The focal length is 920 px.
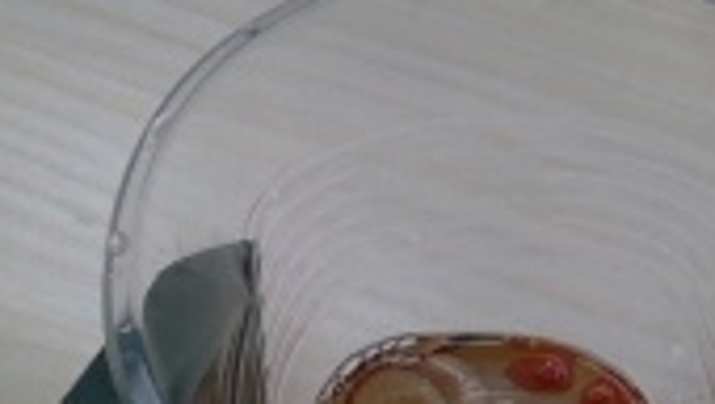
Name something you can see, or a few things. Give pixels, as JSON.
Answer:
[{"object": "clear cup", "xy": [536, 334]}]

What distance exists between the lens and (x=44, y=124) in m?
0.223

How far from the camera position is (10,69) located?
0.769ft

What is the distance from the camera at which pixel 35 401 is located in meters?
0.178

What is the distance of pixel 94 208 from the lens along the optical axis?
0.207 meters

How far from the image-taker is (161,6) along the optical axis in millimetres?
248

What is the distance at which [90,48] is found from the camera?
23.9 centimetres

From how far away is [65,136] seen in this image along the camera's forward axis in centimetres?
22.0

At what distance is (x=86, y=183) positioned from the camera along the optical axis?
0.212m
